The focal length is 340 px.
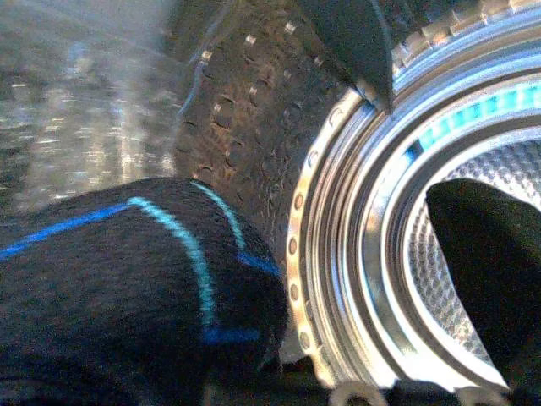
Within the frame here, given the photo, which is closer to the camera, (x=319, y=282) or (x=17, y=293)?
(x=17, y=293)

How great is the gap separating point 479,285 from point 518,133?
1.478 feet

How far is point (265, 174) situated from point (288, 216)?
0.218ft

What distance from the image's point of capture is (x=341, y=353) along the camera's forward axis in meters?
0.444

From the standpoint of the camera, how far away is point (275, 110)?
38.5 centimetres

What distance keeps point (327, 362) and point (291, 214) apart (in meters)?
0.197

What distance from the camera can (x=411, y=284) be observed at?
1.521ft

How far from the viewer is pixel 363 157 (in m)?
0.459

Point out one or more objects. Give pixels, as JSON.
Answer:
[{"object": "drum", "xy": [439, 244]}, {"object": "dark knitted garment", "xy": [126, 279]}]

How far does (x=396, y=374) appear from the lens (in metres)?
0.446

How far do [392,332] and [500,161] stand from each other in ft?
0.879

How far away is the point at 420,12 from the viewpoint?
389 millimetres

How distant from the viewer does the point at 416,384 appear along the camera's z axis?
2.55 inches

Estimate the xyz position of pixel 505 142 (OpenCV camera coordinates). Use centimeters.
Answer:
(30.2, -7.3, 43.6)

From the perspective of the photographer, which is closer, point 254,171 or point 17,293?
point 17,293

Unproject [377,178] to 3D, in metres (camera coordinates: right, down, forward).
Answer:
(0.147, -0.029, 0.469)

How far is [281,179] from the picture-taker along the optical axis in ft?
1.399
